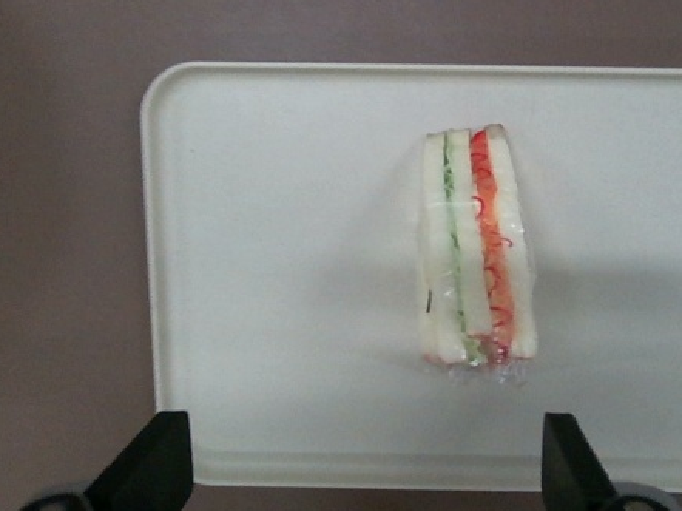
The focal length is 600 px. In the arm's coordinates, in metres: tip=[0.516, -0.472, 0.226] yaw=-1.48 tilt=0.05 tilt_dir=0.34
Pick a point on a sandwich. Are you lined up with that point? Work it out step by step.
Sandwich: pixel (477, 250)
Where the gripper would land: (399, 274)
Offset right in the image ≈ 0.044 m
Offset up in the image ≈ 0.021 m
Image right, in the arm's axes = (cos(yaw), sin(yaw)) = (cos(-1.48), sin(-1.48)) = (0.091, -0.996)
Image up, in the arm's axes = (-sin(yaw), cos(yaw)) = (0.996, 0.091)
Move = offset right * image right + offset up * image up = 0.044 * (0.091, -0.996) + 0.021 * (0.996, 0.091) = (0.025, -0.042) m
Goal = tip + move = (0.516, -0.472) + (0.025, -0.042) = (0.541, -0.514) m
Length of the move = sqrt(0.025^2 + (-0.042)^2) = 0.049 m
Lined up (within 0.02 m)? 0.049 >= 0.02, so no
